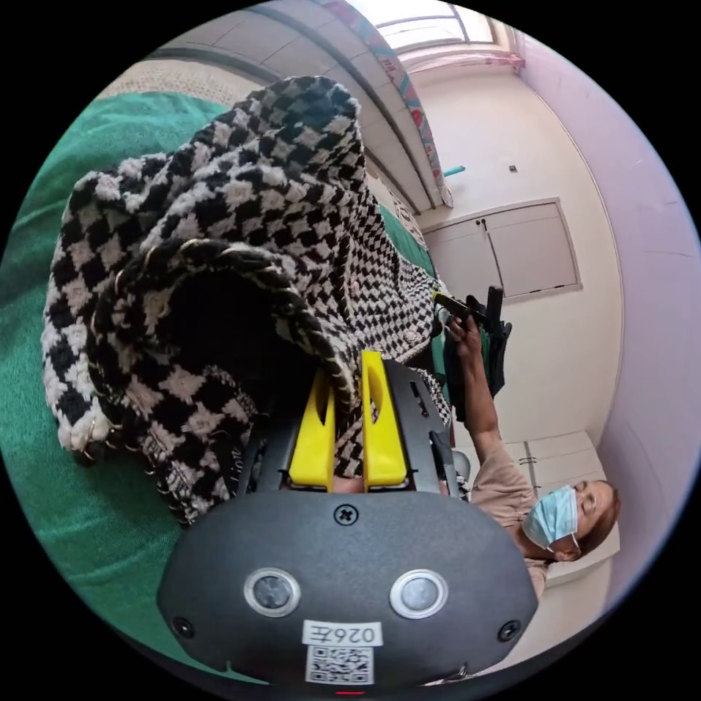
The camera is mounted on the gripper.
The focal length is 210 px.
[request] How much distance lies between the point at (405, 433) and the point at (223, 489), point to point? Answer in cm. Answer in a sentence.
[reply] The segment joining the point at (405, 433) and the point at (223, 489) has a length of 9.8 centimetres.
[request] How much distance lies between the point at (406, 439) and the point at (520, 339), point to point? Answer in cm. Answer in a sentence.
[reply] The segment joining the point at (406, 439) and the point at (520, 339) has a length of 263.2 centimetres.
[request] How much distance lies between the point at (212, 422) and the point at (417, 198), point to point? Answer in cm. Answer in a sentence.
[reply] The segment joining the point at (212, 422) and the point at (417, 198) has a length of 230.1 centimetres.
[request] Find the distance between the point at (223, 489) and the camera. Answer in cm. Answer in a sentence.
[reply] From the viewpoint of this photo, the point at (223, 489) is 8.1 centimetres away.
